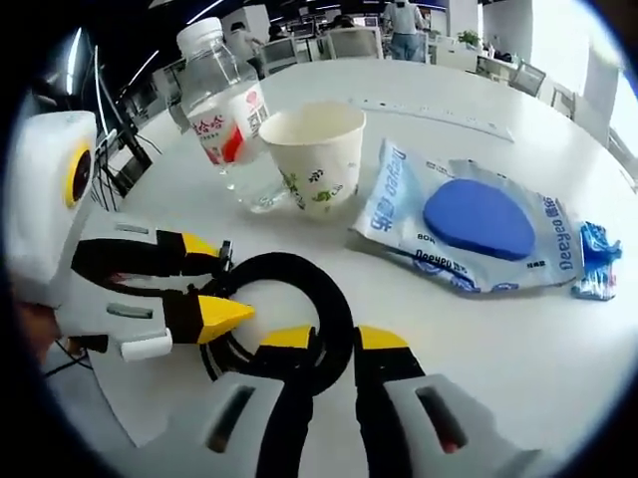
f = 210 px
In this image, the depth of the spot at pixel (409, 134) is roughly 0.238 meters.
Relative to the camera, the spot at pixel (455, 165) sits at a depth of 0.176 meters.
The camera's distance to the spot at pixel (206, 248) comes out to 0.139 meters.
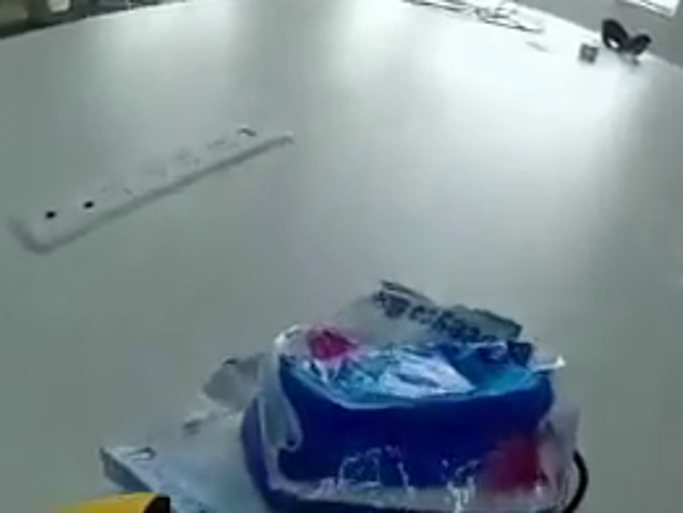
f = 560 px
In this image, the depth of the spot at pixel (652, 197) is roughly 0.594 meters.
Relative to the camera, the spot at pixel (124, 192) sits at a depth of 0.439 meters.
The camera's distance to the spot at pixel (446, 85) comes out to 0.797 meters.
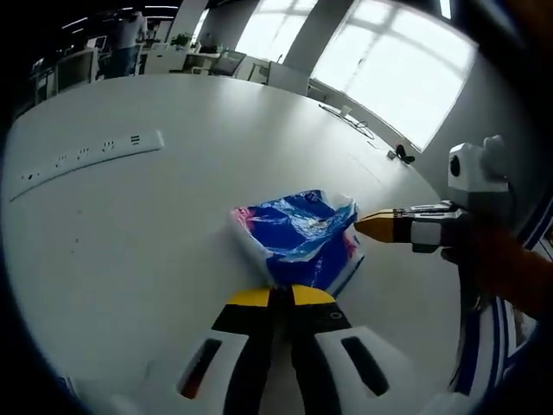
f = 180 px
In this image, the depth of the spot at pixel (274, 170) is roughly 0.253 meters.
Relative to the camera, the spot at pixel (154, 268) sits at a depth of 0.104 meters.
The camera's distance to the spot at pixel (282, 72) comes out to 0.978 meters.
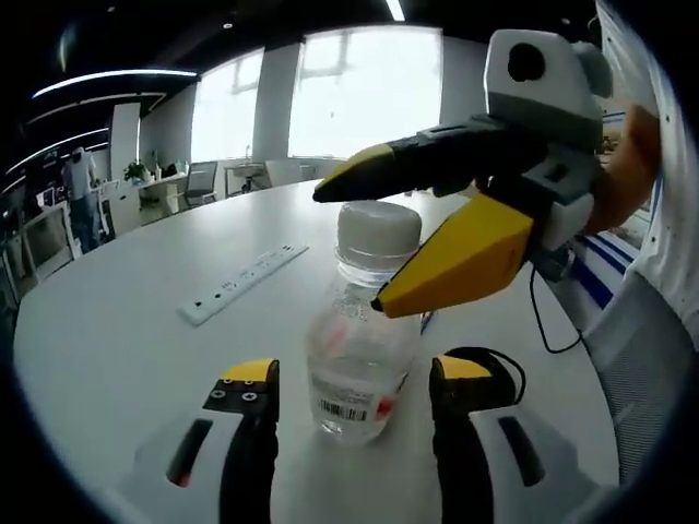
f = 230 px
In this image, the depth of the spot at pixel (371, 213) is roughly 0.078 meters.
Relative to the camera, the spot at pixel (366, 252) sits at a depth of 0.081 meters.
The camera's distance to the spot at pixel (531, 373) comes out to 0.198 meters.
